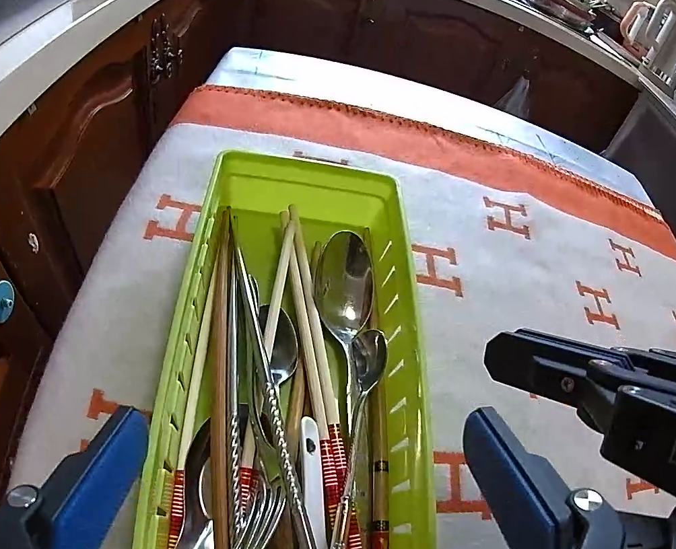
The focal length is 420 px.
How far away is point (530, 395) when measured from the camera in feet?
0.81

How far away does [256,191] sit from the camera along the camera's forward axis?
272mm

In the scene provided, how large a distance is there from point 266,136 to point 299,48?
26.91 inches

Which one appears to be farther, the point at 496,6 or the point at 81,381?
the point at 496,6

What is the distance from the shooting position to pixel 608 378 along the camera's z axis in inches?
3.97

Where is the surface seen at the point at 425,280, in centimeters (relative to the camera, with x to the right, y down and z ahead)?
(6.1, 0.4, 28.4)

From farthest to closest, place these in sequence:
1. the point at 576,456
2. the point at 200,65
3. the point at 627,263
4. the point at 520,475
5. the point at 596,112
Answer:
the point at 596,112 → the point at 200,65 → the point at 627,263 → the point at 576,456 → the point at 520,475

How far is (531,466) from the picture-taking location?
7.9 centimetres

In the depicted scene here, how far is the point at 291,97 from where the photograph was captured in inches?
15.47

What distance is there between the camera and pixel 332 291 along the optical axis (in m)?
0.23

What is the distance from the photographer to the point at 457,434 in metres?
0.22

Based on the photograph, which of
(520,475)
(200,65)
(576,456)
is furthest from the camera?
(200,65)

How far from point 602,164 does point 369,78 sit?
38.7cm

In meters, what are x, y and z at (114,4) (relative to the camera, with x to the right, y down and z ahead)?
(-0.213, -0.276, 0.302)

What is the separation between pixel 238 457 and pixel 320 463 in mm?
38

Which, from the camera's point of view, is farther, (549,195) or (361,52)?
(361,52)

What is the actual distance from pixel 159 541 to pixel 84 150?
40.3 centimetres

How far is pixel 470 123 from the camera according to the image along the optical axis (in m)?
0.47

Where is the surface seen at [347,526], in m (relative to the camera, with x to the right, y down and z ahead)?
(0.006, 0.111, 0.159)

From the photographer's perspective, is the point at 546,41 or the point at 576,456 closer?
the point at 576,456

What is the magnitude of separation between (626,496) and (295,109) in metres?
0.44

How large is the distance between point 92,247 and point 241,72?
27.3 centimetres

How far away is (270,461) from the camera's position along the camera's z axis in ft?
0.55
